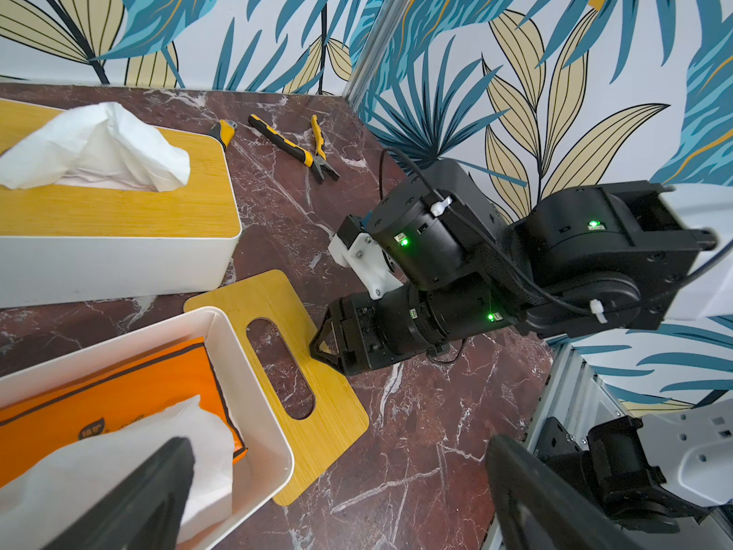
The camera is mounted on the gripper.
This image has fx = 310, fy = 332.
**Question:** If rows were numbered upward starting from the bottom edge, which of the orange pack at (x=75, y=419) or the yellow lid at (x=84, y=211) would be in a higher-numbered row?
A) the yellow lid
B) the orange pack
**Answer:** A

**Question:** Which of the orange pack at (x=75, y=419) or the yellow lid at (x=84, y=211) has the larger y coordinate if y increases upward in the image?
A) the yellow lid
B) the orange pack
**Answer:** A

